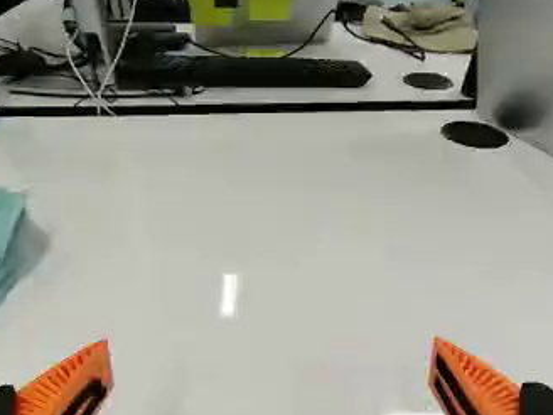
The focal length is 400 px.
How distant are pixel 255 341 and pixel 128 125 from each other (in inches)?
17.83

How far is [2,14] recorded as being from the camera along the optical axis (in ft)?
2.754

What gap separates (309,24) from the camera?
3.159 feet

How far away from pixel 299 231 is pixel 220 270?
0.094 meters

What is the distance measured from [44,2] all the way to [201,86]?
1.185 ft

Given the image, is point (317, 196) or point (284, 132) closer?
point (317, 196)

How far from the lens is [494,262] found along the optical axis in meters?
0.362

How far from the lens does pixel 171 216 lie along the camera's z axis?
0.417 m

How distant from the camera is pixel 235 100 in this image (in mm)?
693

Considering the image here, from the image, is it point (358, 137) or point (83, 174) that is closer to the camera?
point (83, 174)

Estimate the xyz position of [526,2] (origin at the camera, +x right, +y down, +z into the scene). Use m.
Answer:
(0.274, -0.221, 0.479)

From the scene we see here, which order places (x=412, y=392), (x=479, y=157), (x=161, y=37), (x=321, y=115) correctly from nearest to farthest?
(x=412, y=392), (x=479, y=157), (x=321, y=115), (x=161, y=37)

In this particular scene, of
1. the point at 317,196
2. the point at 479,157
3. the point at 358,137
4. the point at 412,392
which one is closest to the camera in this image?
the point at 412,392

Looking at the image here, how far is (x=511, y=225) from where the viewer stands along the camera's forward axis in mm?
414

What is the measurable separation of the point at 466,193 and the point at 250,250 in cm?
26.2

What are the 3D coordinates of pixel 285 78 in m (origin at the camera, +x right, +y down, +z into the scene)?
(0.015, -0.221, 0.739)

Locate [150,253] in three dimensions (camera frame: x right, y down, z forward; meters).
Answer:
(-0.115, 0.043, 0.362)

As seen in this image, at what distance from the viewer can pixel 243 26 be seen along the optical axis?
94.3cm

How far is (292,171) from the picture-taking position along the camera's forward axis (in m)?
0.504

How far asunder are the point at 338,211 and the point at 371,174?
0.099 metres

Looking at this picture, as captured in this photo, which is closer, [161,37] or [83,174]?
[83,174]

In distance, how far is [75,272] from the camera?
337 mm

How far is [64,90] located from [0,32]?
9.87 inches
